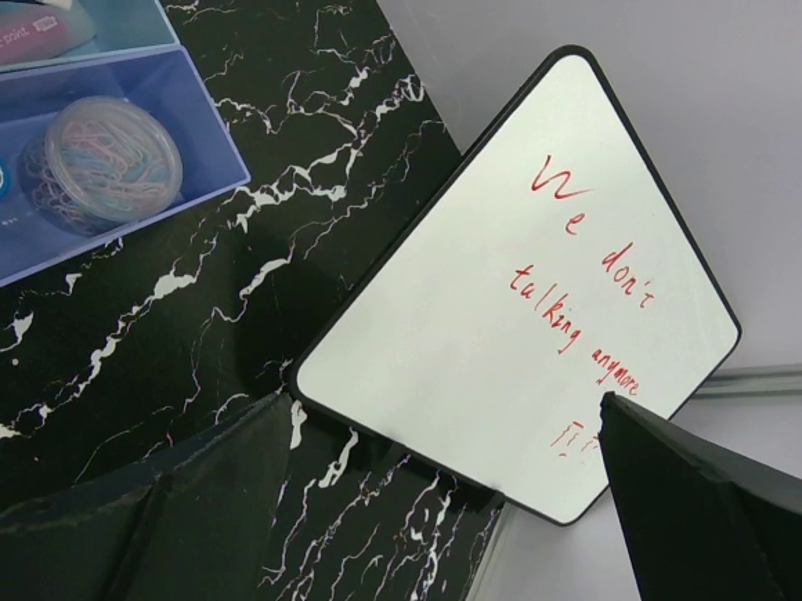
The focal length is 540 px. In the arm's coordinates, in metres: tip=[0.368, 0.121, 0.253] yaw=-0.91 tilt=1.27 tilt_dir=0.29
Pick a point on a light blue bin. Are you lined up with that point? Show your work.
Light blue bin: at (158, 79)
Going straight down, the gripper lands at: (115, 437)
Gap right in the picture ≈ -0.020 m, ignoring height (the point only appears right of the landing spot because of the viewpoint)
Gap up in the picture ≈ 0.192 m
Picture right, in the arm's axes = (cos(yaw), sin(yaw)) = (cos(-0.91), sin(-0.91)) = (0.614, -0.790)
Picture up, in the arm's axes = (-sin(yaw), cos(yaw)) = (0.790, 0.614)
Move = gap right * picture right + gap up * picture up = -0.020 * (0.614, -0.790) + 0.192 * (0.790, 0.614) = (0.139, 0.134) m
New position = tip + move = (0.368, 0.121) + (0.139, 0.134) = (0.507, 0.255) m
Distance to move = sqrt(0.139^2 + 0.134^2) = 0.193 m
Lined up (within 0.02 m)? 0.193 >= 0.02, so no
